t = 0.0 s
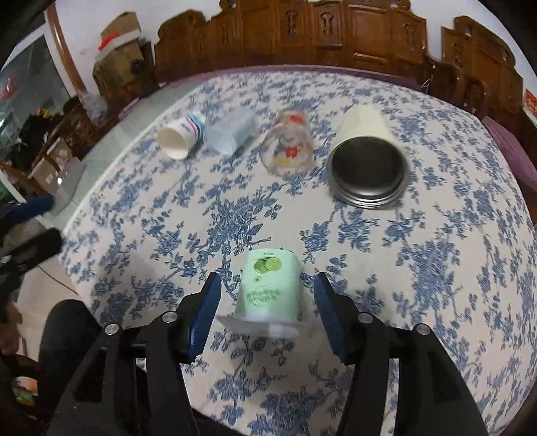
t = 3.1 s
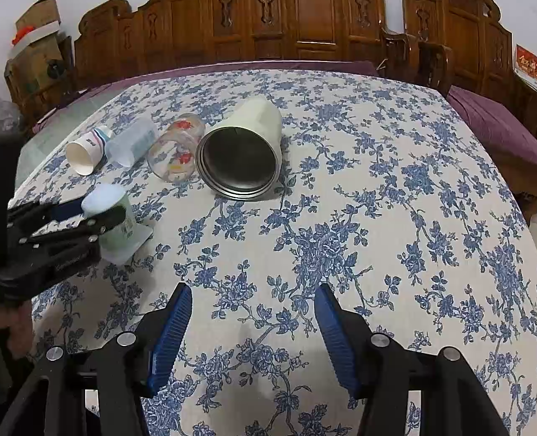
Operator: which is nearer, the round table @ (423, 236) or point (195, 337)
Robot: Point (195, 337)
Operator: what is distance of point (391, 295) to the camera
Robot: Roughly 8.0 inches
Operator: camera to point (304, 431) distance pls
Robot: Roughly 5.4 inches
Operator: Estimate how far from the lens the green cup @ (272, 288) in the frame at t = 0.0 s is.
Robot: Roughly 5.4 inches
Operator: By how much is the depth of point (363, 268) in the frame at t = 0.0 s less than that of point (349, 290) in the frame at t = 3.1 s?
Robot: 1.1 inches
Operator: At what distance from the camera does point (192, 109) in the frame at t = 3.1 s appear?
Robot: Roughly 19.4 inches
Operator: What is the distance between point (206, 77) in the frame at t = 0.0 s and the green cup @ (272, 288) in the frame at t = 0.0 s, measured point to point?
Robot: Roughly 60.0 inches
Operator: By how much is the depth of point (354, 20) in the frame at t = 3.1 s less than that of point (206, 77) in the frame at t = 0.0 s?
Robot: 7.0 inches
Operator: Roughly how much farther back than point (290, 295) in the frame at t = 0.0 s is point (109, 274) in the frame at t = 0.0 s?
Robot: Roughly 3.5 inches
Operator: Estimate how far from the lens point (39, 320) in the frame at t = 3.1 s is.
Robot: Roughly 7.5 inches
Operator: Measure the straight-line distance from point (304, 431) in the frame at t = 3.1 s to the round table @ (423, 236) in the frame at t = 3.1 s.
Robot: Roughly 8.6 inches
